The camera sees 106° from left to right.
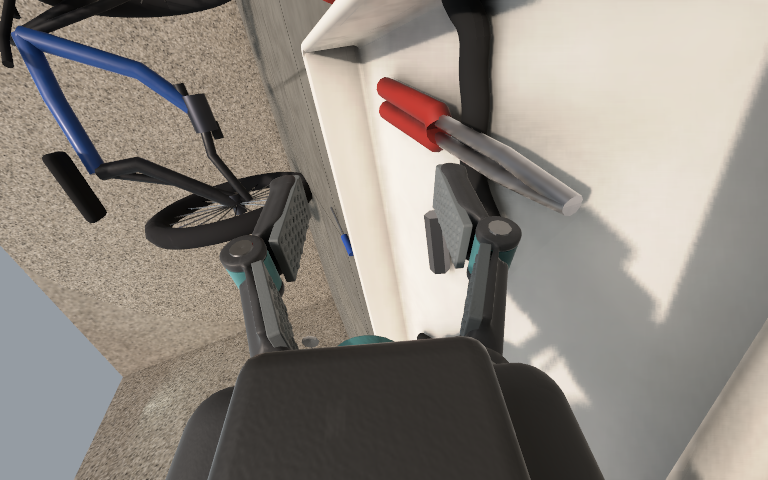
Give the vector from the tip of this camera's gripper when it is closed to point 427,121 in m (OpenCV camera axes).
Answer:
(0.034, -0.061, 0.055)

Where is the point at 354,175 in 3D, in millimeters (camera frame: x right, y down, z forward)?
(-39, -85, 386)

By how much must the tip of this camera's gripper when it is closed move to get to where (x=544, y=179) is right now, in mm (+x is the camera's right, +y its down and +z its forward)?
(71, -8, -18)

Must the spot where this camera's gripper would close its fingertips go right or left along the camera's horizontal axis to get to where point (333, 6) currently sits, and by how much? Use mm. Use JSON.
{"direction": "left", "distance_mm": 25}

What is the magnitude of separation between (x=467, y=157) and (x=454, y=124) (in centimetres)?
2.3

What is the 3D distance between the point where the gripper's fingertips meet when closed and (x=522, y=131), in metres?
0.09

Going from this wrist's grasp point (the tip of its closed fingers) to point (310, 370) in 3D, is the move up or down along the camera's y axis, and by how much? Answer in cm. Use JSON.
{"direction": "down", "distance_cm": 3.2}

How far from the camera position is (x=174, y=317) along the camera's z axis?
3423 mm

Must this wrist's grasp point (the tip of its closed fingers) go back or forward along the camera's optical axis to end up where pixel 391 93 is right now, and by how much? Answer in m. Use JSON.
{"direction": "forward", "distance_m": 0.105}

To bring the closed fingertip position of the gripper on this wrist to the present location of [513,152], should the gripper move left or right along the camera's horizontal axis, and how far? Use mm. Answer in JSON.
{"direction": "right", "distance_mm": 65}

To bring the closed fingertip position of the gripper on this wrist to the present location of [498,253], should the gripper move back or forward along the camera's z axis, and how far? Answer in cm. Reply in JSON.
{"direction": "back", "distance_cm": 4.1}

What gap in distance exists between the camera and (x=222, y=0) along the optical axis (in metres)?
1.73

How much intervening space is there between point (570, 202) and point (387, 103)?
0.690 feet

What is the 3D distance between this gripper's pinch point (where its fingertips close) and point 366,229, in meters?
0.29

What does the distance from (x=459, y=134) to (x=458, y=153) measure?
0.44 inches

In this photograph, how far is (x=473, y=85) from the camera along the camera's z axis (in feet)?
0.53

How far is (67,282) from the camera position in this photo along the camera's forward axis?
2.89 metres

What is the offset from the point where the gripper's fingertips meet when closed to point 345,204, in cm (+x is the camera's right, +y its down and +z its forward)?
(-4.6, -3.2, 26.2)

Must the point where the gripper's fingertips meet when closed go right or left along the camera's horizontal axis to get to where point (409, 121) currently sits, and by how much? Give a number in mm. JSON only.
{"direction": "right", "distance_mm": 26}

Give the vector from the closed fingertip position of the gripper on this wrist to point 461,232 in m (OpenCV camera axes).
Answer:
(0.034, 0.014, -0.029)
